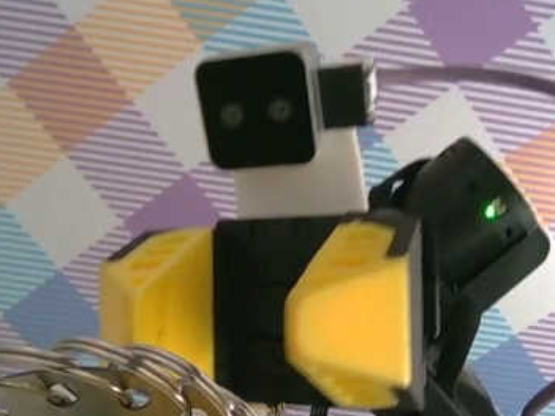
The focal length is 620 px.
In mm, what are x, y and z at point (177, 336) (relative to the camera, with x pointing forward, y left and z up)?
(175, 28, -37)

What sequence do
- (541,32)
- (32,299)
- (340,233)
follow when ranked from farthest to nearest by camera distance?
(32,299)
(541,32)
(340,233)

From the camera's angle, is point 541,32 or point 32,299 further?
point 32,299

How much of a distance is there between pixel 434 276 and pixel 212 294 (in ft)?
0.26

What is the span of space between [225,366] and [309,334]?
8.3cm

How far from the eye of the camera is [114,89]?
615 millimetres

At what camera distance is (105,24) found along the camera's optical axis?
60.1cm

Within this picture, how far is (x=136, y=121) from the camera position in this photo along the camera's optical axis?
2.039 ft

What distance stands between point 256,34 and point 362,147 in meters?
0.15

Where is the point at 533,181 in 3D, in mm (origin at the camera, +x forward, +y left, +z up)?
(627, -258, 26)

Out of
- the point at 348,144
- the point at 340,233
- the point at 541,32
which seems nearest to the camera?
the point at 340,233

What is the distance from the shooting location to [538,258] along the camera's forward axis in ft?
0.95

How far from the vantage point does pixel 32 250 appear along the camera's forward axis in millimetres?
652

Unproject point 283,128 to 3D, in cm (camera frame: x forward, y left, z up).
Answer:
(22.4, -0.2, 2.8)

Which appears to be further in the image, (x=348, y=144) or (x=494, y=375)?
(x=494, y=375)

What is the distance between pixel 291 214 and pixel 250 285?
0.102 ft

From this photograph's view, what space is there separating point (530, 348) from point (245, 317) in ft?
1.78

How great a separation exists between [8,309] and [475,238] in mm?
551

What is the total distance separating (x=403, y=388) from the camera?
0.505 ft

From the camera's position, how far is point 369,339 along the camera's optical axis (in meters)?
0.15

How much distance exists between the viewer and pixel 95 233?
2.123 ft

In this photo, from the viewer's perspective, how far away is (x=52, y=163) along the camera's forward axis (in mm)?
632
